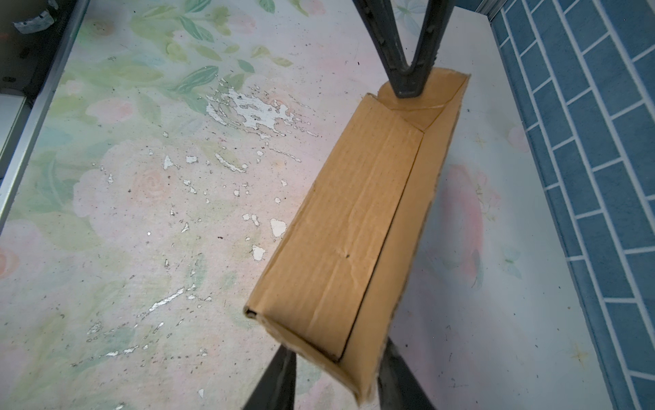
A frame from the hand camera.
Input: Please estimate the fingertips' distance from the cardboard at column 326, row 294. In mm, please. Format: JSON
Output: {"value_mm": 21}
